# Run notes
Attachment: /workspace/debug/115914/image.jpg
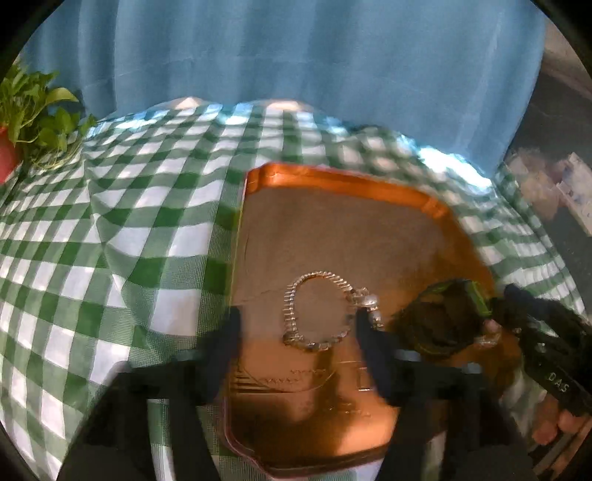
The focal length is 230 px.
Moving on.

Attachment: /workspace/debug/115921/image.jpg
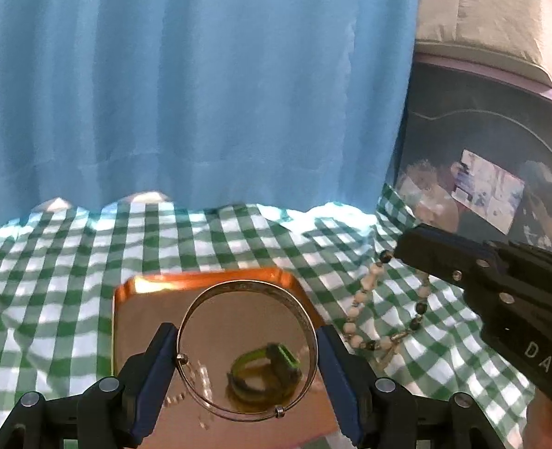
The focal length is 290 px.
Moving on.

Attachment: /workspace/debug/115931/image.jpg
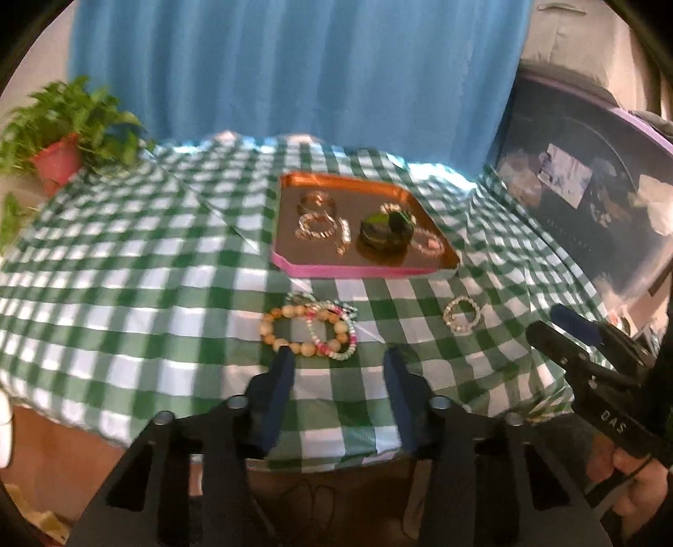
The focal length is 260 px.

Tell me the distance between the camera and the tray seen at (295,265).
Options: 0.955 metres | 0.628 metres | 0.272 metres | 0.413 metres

0.272 metres

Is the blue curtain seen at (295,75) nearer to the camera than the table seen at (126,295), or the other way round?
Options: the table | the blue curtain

the table

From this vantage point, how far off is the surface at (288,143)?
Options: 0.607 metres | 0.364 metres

0.607 metres

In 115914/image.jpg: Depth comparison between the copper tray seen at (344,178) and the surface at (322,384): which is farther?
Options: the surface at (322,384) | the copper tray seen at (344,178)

the copper tray seen at (344,178)

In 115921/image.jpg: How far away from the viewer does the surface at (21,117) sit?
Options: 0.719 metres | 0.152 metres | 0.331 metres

0.331 metres

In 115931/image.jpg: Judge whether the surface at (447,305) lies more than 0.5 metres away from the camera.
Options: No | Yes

No

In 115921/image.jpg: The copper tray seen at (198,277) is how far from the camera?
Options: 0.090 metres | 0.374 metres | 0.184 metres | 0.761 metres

0.374 metres

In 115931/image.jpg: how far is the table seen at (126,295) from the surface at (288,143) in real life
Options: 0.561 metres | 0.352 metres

0.561 metres

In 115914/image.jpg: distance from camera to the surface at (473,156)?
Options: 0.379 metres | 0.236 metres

0.379 metres

